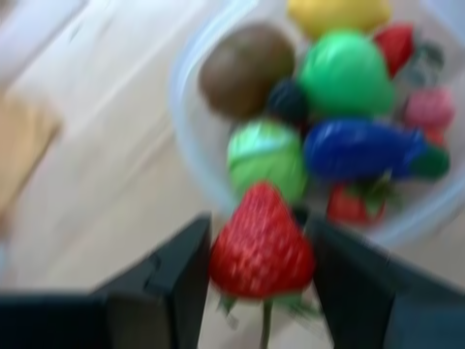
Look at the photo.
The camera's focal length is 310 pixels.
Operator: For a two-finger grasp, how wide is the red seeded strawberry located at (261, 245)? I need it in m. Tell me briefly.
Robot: It measures about 0.03 meters.
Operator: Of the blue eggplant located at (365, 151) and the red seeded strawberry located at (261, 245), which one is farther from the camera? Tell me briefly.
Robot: The blue eggplant is more distant.
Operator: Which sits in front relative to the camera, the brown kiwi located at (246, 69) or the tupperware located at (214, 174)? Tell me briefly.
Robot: The brown kiwi, it seems.
